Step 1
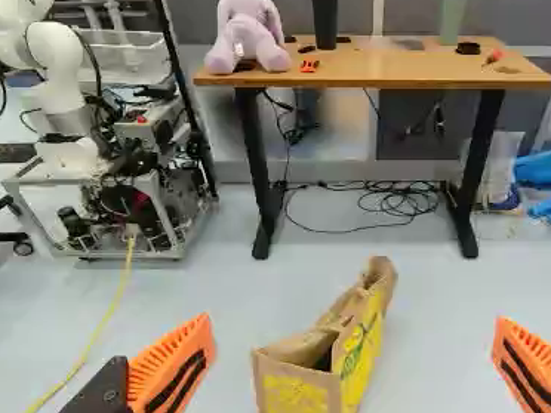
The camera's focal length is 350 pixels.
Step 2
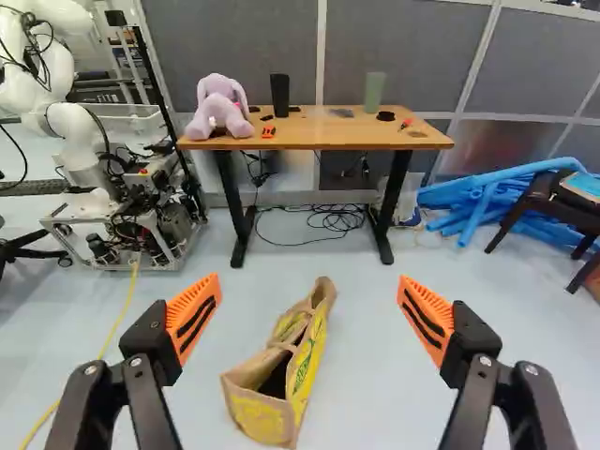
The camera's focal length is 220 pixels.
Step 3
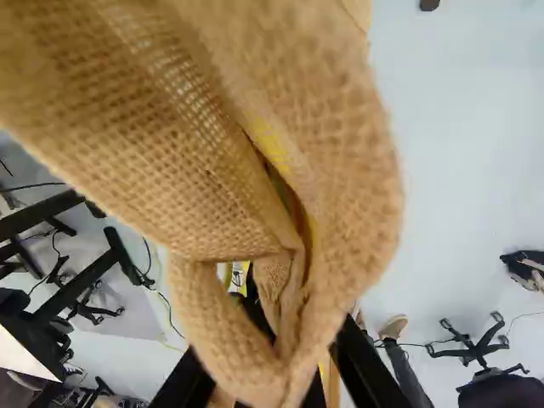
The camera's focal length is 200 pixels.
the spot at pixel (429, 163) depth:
1.09 m.
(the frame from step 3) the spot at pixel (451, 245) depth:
1.32 m.
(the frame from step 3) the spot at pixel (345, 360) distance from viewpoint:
0.10 m.
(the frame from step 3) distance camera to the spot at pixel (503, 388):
1.15 m.
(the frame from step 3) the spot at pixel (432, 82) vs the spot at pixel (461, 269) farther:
The spot at pixel (461, 269).
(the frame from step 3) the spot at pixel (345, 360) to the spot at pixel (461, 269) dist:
1.82 m.
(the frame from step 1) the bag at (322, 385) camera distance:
0.69 m.
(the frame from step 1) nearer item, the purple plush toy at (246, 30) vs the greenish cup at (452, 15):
The purple plush toy.
